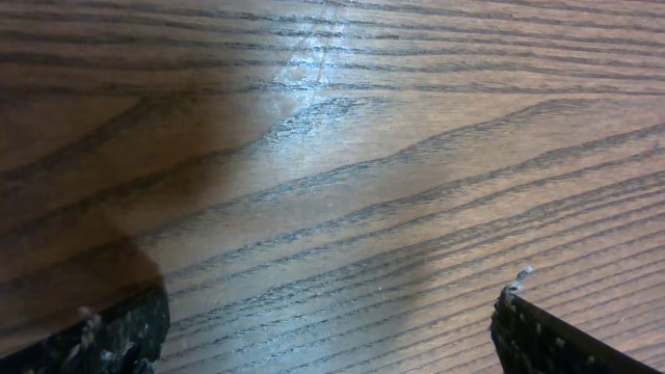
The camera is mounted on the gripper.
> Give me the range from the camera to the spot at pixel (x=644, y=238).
The range from the camera to the spot at pixel (x=644, y=238) is 15.7 cm.
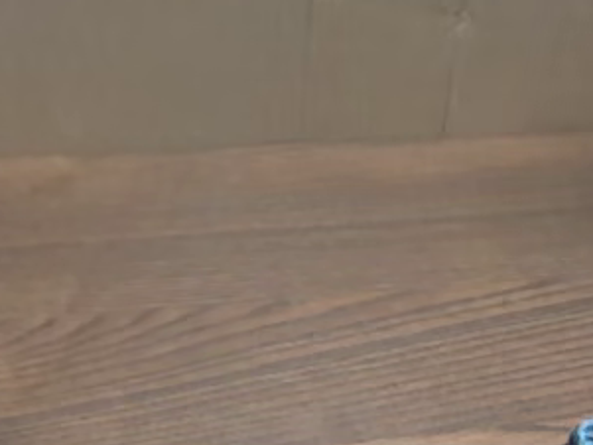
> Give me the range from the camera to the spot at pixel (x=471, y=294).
The range from the camera to the spot at pixel (x=471, y=294) is 42.3 cm.
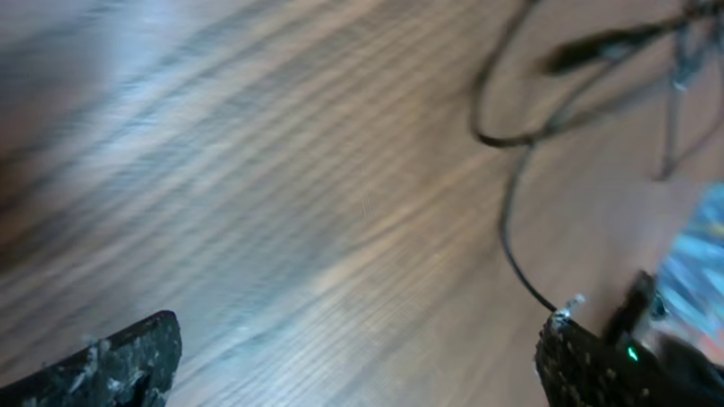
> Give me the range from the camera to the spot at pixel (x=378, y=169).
The range from the camera to the spot at pixel (x=378, y=169) is 17.2 cm.
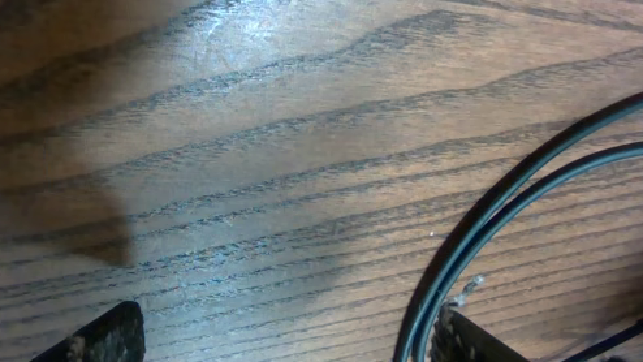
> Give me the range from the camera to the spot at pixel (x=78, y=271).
The range from the camera to the spot at pixel (x=78, y=271) is 10.0 cm.
